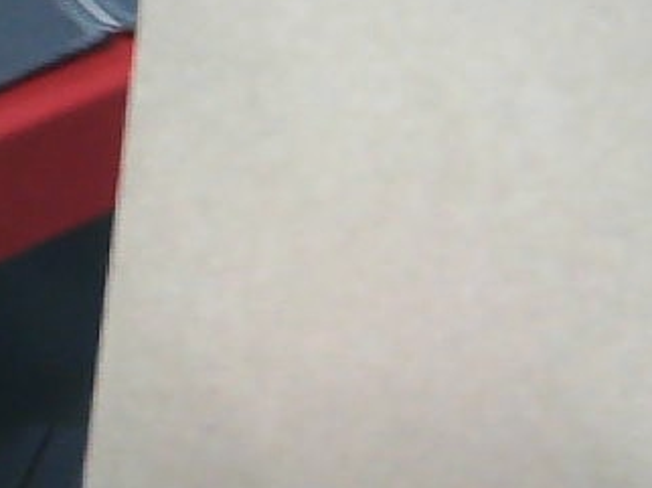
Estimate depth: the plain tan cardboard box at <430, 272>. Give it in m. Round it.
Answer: 0.08 m
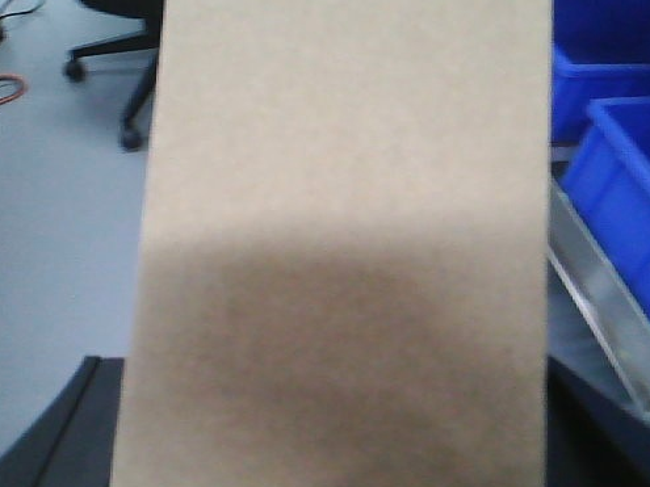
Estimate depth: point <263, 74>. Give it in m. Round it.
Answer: 0.08 m
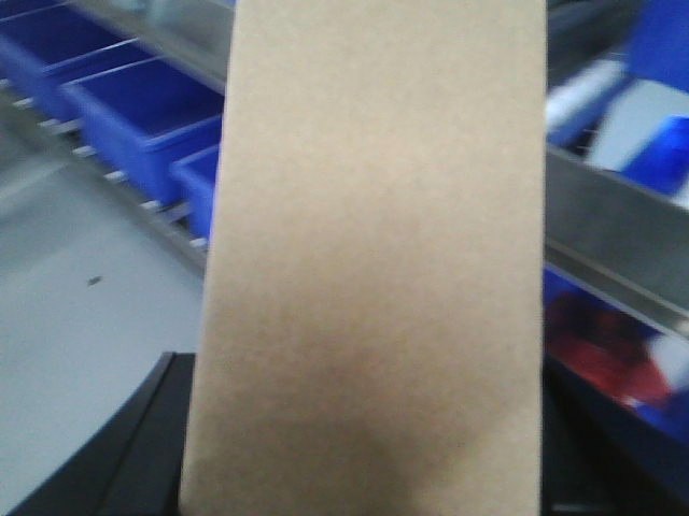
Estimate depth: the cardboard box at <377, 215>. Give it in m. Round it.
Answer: 0.08 m
